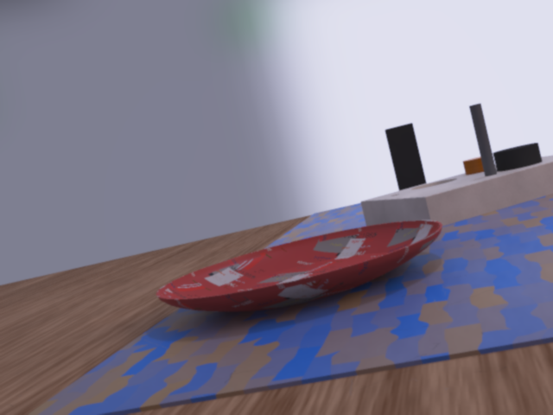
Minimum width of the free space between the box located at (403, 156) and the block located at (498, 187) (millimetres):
165
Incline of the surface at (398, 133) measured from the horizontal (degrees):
90
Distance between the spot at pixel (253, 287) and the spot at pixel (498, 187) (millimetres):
217
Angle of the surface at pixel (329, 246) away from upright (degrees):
62
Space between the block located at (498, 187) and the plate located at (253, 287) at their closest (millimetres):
63
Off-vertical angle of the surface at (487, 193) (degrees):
0
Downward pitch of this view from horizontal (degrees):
3
